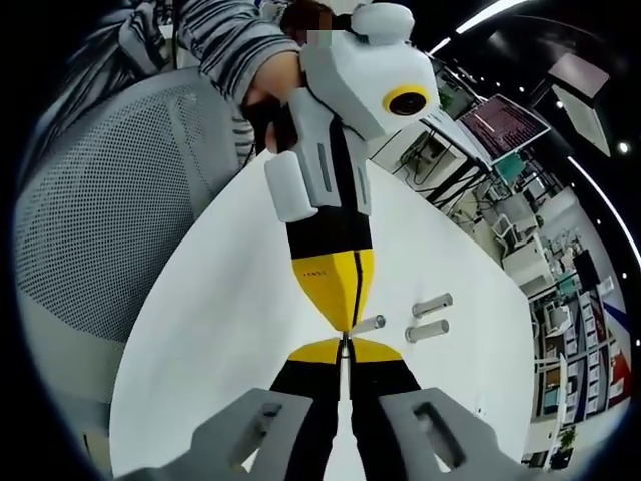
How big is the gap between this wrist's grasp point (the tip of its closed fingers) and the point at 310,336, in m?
0.11

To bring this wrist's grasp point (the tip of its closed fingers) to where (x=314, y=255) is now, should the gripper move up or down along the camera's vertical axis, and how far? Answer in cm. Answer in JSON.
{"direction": "up", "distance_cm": 5.7}

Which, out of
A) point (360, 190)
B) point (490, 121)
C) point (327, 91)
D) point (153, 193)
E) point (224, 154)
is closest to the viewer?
point (327, 91)

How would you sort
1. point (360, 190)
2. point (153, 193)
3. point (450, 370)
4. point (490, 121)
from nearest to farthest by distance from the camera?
point (360, 190)
point (153, 193)
point (450, 370)
point (490, 121)

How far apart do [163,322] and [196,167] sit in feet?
0.61

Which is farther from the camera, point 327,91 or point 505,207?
point 505,207

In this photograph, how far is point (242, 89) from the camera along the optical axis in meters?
0.11

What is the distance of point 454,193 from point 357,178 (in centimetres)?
183.7

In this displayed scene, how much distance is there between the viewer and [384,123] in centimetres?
11.8

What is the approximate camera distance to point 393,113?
0.347 feet

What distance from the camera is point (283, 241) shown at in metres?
0.26

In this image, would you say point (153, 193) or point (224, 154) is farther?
point (224, 154)

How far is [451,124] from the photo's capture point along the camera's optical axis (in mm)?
515

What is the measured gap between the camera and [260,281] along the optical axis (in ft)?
0.74

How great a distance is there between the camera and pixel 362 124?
0.394 feet

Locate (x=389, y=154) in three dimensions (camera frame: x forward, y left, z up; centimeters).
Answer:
(177.4, -51.1, 83.0)

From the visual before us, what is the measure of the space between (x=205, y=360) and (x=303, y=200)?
18.5 centimetres

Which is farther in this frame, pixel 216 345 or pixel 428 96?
pixel 216 345

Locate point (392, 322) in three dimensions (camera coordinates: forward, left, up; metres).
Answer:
(0.279, -0.083, -0.108)

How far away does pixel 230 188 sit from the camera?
0.26 metres

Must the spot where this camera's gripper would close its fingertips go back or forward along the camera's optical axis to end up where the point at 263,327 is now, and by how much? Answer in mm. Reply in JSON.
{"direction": "forward", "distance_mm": 77}

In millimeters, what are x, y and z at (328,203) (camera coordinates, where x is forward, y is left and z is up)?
(96, 2, 19)

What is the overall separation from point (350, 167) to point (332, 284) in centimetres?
7.4

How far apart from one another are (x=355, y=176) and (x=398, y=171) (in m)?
2.11

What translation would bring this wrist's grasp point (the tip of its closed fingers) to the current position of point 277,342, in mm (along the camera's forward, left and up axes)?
(76, 62, -40)

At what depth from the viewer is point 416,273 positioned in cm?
35.1

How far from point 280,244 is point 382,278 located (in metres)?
0.15
